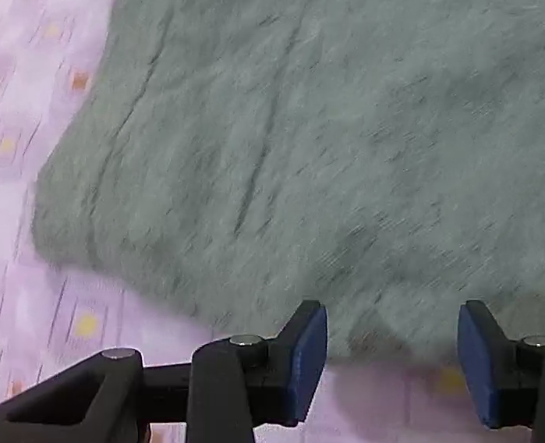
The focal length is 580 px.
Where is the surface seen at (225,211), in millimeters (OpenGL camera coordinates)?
(-17, 3, -215)

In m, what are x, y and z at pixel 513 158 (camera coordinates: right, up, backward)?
(0.085, 0.022, -0.192)

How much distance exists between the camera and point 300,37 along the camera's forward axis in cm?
24.0

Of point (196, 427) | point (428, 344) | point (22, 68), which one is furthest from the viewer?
point (22, 68)

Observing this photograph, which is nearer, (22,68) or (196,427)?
(196,427)

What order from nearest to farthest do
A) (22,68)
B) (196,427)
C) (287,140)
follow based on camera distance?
1. (196,427)
2. (287,140)
3. (22,68)

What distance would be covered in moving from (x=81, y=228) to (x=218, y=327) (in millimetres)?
76

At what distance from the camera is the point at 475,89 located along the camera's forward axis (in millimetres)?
207

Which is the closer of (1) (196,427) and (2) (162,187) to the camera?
(1) (196,427)

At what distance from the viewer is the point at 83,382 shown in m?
0.095

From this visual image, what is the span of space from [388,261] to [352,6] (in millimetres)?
116

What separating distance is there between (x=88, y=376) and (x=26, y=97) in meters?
0.272

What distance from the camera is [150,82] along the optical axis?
0.847 feet

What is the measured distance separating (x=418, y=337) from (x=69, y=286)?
16.5 centimetres

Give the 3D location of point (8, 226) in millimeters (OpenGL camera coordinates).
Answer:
(-143, -4, -289)

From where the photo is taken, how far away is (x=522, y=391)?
0.299ft

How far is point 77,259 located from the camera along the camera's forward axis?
0.243m

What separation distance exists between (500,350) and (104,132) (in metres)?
0.202

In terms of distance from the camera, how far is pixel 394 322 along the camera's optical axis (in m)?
0.181

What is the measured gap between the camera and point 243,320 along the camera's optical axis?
0.653 ft

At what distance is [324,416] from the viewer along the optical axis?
7.82 inches
